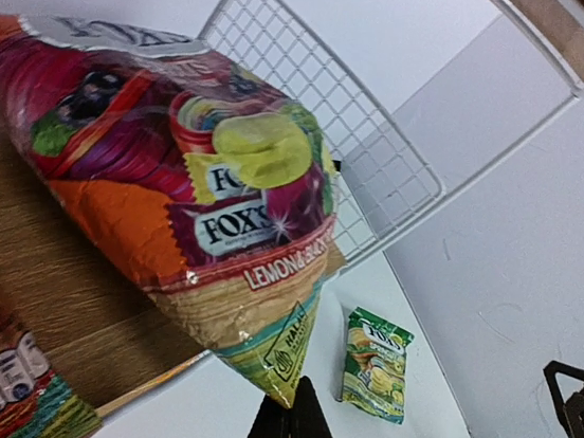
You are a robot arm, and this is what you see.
Q: What's the camera's distance to the point at x=164, y=95?
A: about 9.5 centimeters
Q: What's the camera's distance to the point at x=408, y=433?
A: about 49.0 centimeters
Q: What's the camera's distance to the point at x=578, y=47?
A: about 9.7 centimeters
Q: What's the camera's distance to the point at x=352, y=129?
A: about 73.3 centimeters
Q: What's the camera's distance to the point at x=426, y=358?
A: about 62.9 centimeters
Q: What's the camera's distance to the point at x=203, y=141?
A: about 9.2 centimeters
Q: The point at x=146, y=411 — depth?
A: about 30.3 centimeters
